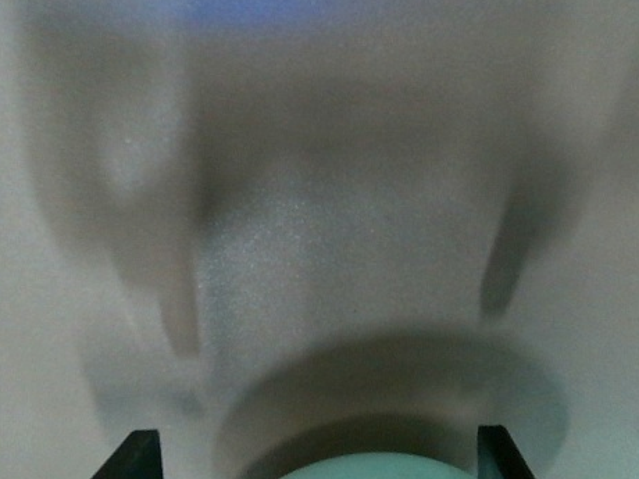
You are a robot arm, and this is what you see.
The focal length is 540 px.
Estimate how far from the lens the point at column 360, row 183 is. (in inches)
Somewhere near 5.5 inches.
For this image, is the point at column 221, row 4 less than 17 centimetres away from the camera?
Yep.
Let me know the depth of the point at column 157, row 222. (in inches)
5.6 inches.
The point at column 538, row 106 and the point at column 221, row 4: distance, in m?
roughly 0.078 metres
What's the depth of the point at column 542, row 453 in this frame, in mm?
Close to 205 millimetres.
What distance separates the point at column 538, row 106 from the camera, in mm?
The point at column 538, row 106 sits about 129 millimetres away.
